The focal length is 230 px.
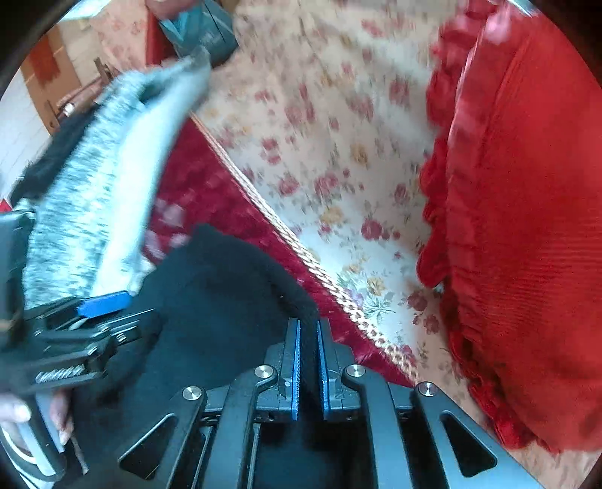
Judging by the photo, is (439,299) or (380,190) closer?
(439,299)

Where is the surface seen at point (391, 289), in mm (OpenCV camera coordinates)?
(82, 21, 204)

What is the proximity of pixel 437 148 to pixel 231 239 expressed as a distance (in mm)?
179

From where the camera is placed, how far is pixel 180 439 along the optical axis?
4.4 cm

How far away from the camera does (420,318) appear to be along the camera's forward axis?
0.18m

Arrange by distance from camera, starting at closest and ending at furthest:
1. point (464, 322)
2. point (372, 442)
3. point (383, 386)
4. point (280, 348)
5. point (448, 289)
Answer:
point (372, 442), point (383, 386), point (280, 348), point (464, 322), point (448, 289)

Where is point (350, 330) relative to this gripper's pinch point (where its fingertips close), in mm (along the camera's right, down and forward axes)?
(31, 6, 21)

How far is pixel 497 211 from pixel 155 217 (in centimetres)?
30.2

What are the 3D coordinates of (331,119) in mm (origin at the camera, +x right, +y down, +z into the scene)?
(35, -178, 237)

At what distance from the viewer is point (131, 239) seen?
0.20 meters

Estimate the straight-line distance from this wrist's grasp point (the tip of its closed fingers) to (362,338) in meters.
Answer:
0.04

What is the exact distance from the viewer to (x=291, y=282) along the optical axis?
151mm

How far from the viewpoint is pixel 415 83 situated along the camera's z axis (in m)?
0.15

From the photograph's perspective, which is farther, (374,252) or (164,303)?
(374,252)

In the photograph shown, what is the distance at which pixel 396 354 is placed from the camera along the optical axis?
0.14m

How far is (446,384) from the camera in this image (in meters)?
0.14

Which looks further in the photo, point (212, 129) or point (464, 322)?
point (212, 129)

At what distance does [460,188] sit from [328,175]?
0.19 m

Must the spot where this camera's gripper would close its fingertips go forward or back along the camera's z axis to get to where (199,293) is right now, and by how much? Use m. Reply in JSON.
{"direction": "forward", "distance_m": 0.036}

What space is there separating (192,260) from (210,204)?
0.239 ft

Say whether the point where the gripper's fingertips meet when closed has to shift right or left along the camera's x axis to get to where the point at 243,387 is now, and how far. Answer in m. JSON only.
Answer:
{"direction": "left", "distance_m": 0.021}

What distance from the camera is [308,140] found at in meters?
0.27

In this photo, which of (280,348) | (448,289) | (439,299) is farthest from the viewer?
(439,299)

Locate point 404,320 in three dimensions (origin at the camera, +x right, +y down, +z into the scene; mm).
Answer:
(87, 46, 181)

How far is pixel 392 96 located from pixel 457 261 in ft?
0.59

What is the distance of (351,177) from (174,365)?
256mm

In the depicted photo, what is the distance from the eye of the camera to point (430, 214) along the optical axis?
164 millimetres
